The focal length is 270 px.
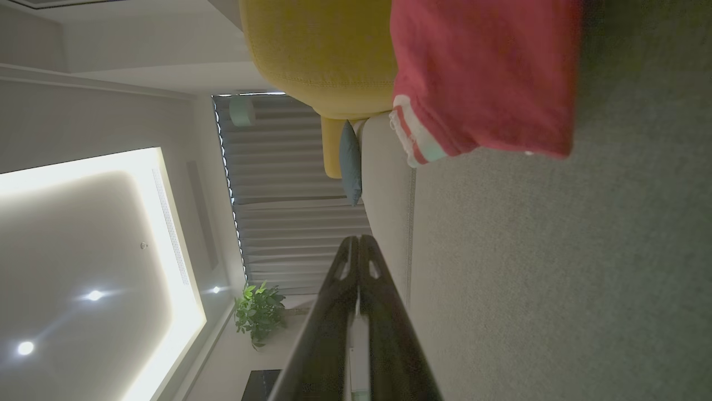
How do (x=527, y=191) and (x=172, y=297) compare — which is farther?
(x=172, y=297)

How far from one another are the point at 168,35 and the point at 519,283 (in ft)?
7.212

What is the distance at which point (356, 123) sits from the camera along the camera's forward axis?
6.181 ft

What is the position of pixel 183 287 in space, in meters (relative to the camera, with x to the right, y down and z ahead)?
(-1.981, 0.745, 3.101)

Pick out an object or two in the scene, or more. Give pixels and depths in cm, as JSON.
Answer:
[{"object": "garment", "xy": [484, 72], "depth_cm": 10.8}]

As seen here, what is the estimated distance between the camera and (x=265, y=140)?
12.138ft

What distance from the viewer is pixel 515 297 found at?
0.180 metres

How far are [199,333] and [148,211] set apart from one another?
169.2 cm

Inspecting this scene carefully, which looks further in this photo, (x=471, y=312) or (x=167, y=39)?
(x=167, y=39)

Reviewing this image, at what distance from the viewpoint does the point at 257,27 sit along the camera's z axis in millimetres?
471

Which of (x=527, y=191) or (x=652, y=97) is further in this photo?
(x=527, y=191)

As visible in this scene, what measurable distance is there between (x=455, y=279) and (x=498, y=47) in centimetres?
20.7

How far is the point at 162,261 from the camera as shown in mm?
2797

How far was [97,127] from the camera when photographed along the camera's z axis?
82.21 inches

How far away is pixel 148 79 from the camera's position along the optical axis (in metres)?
2.084

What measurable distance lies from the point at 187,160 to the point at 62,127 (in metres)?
1.559

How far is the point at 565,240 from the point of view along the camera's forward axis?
14.1cm

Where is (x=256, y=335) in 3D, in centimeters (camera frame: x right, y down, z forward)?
(-128.6, 144.2, 349.5)
